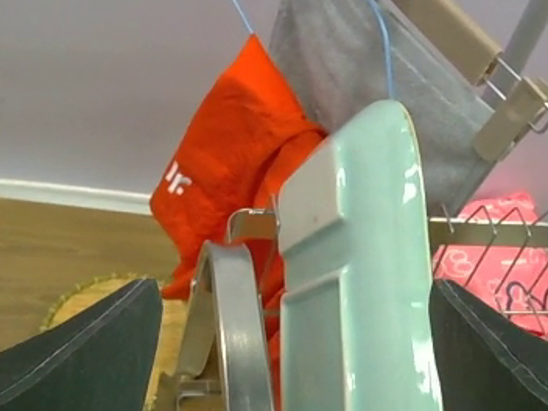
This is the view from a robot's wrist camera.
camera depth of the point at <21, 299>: 28.3 inches
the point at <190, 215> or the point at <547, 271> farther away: the point at <547, 271>
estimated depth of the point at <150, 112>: 30.1 inches
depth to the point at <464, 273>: 31.0 inches
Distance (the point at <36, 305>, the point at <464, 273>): 20.8 inches
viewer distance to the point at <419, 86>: 16.4 inches
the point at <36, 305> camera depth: 28.2 inches
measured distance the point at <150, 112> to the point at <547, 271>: 23.1 inches
